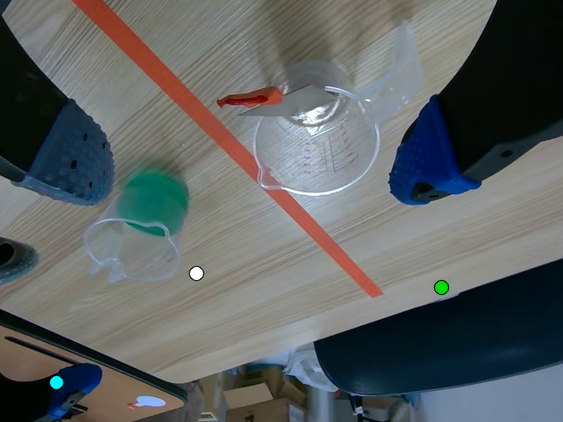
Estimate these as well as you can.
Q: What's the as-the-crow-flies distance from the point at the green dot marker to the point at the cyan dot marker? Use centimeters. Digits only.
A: 47.5
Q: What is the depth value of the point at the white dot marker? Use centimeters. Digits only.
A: 50.6
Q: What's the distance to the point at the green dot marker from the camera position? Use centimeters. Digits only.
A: 51.1
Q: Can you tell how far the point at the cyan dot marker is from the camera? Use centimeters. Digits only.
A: 22.4
